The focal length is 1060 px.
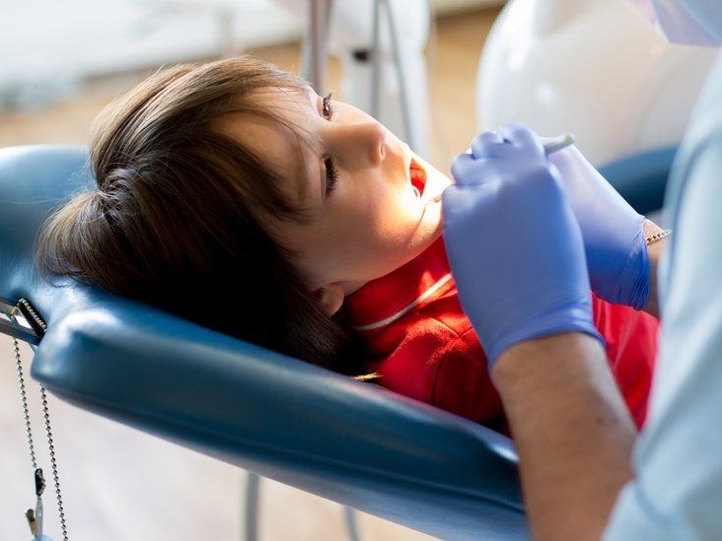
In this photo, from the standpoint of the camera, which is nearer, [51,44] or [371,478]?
[371,478]

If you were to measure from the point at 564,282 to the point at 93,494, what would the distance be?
1403mm

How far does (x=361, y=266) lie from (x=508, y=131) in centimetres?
22

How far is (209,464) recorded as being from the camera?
2094mm

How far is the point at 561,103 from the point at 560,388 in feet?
2.71

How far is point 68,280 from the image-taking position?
1.03 metres

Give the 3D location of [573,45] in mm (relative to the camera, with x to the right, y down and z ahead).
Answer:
(307, -325, 1527)

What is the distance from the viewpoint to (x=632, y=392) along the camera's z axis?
3.59 ft

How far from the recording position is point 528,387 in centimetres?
80

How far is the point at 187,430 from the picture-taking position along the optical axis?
861mm

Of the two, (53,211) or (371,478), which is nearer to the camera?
(371,478)

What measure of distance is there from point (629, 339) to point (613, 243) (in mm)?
122

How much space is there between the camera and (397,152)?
42.7 inches

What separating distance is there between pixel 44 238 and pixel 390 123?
3.44 ft

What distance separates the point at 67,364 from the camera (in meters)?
0.88

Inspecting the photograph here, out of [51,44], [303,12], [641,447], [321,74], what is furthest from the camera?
[51,44]

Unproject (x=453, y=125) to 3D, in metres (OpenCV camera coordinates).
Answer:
(0.28, -0.44, 3.20)

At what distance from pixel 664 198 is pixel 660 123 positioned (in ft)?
0.68

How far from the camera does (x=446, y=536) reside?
3.39ft

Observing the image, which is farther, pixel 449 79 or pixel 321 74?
pixel 449 79

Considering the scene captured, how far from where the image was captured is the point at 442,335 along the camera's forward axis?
1058mm

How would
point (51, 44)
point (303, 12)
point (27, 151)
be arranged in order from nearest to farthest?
point (27, 151) → point (303, 12) → point (51, 44)

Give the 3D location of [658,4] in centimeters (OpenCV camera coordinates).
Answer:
(30, -27, 107)
